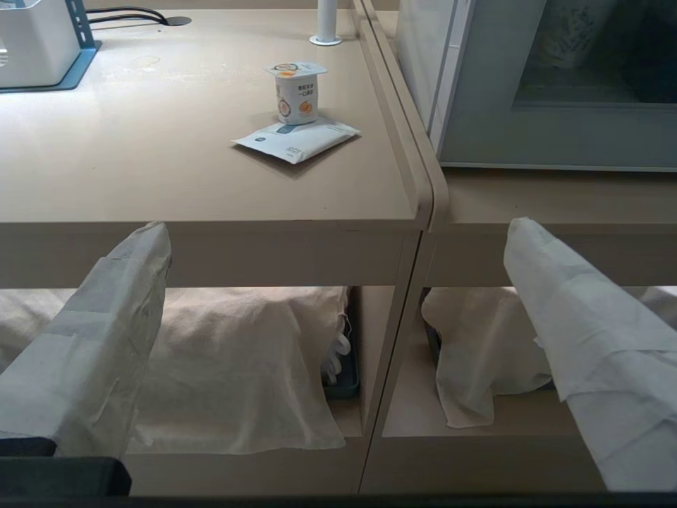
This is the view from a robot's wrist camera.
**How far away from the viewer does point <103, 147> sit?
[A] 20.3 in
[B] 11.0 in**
[A]

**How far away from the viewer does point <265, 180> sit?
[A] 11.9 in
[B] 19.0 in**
[B]

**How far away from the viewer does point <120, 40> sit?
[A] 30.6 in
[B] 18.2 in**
[A]

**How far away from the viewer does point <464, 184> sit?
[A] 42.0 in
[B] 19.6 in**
[B]

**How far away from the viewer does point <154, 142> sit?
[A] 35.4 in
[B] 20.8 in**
[B]

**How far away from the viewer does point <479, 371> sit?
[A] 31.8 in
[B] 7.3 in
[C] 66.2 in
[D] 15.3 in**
[A]

